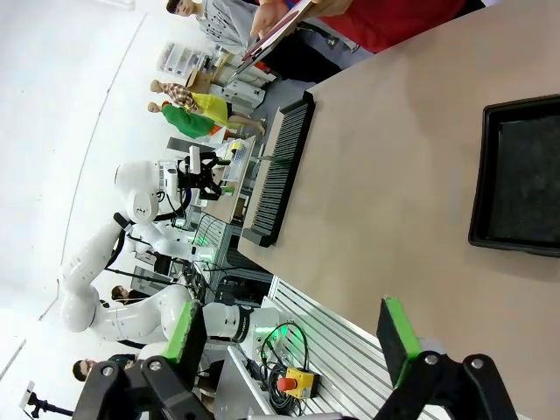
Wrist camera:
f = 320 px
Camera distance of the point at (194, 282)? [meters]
The camera is 2.328 m from the point at (194, 282).
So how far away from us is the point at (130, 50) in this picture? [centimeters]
About 441.9 cm from the camera.
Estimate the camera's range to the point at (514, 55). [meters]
0.333 m or so.
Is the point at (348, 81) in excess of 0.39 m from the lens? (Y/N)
Y
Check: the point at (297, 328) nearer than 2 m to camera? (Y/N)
Y
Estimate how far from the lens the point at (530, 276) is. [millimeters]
It's 274 mm away.
